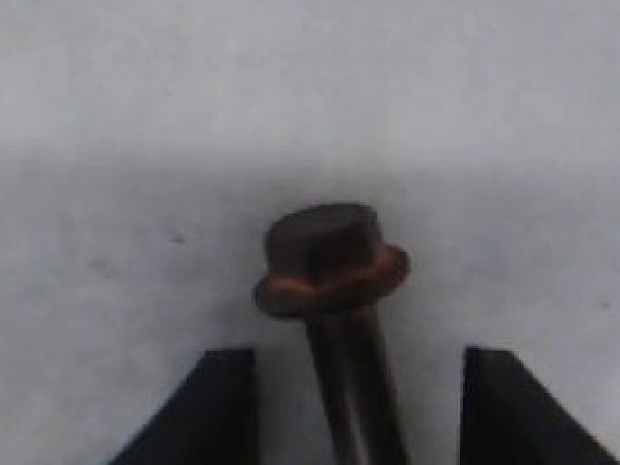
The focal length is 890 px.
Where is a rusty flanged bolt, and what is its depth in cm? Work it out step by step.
Position in the image: (334, 264)
Edge pixels: (269, 271), (393, 245)
Apparent size = sqrt((393 - 269)^2 + (271 - 245)^2) = 127 px
Actual size: about 1.7 cm
Depth = focal length * actual size / apparent size = 890 * 1.7 / 127 = 11.9 cm
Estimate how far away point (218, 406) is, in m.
0.10
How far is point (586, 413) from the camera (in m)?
0.14
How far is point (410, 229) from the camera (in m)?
0.13
